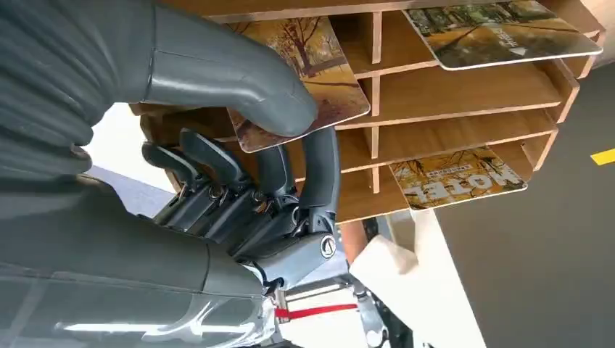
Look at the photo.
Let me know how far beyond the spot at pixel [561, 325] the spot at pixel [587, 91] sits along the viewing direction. 88 millimetres.
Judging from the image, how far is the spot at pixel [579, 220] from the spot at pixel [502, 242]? 58 millimetres.
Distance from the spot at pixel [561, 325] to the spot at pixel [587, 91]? 231 millimetres.
